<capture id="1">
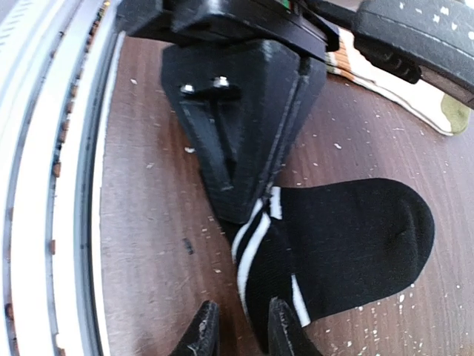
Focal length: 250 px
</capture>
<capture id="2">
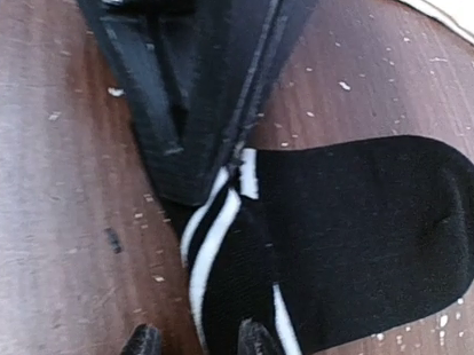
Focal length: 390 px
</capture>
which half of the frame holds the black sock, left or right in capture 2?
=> Right
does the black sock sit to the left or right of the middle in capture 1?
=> Right
